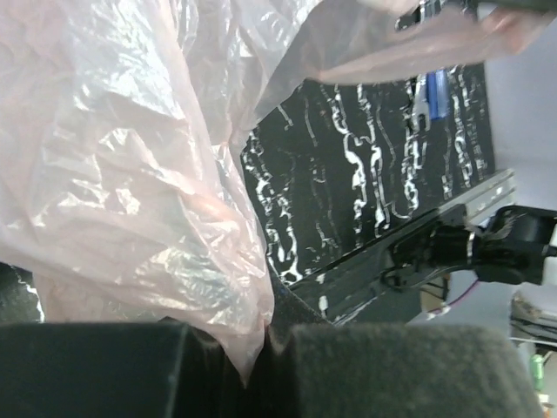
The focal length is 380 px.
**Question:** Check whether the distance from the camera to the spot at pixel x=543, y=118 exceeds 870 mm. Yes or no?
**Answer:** No.

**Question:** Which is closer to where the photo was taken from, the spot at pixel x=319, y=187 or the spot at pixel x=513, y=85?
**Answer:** The spot at pixel x=319, y=187.

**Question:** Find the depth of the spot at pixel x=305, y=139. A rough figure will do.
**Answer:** 399 mm from the camera.

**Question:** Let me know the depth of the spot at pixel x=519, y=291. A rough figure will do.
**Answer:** It's roughly 768 mm from the lens.

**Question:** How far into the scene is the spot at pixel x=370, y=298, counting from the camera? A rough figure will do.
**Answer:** About 474 mm from the camera.

